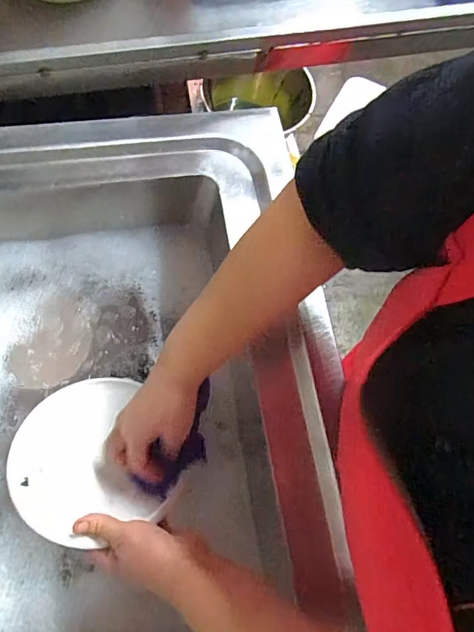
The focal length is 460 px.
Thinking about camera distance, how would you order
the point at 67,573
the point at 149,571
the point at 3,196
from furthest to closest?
1. the point at 67,573
2. the point at 3,196
3. the point at 149,571

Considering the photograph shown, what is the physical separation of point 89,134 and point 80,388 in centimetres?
31.7

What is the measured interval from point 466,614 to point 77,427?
0.416 meters

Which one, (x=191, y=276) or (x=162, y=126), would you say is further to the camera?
(x=191, y=276)

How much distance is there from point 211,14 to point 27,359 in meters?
0.513

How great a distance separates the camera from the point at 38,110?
0.511 metres

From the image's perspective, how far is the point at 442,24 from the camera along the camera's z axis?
1.842 feet

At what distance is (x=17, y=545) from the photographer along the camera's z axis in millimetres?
533

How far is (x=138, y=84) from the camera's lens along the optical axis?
51.5cm

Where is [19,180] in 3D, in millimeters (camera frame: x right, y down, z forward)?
(-255, -160, 486)

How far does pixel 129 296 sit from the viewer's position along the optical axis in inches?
24.87

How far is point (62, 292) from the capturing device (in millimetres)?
618

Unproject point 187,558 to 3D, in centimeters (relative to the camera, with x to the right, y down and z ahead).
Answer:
(-4.8, 20.9, 42.4)

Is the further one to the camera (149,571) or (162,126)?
(162,126)

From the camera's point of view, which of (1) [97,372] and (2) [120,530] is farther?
(1) [97,372]

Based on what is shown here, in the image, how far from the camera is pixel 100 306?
0.624m

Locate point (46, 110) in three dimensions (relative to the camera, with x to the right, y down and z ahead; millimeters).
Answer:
(-238, -257, 514)

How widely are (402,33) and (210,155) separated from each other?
0.914 feet

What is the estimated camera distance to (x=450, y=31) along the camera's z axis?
57.7cm

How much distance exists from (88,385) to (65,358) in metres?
0.058

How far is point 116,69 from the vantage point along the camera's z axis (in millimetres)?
485

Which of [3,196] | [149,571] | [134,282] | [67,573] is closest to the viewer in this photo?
[149,571]

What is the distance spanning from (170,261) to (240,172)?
17.6 cm
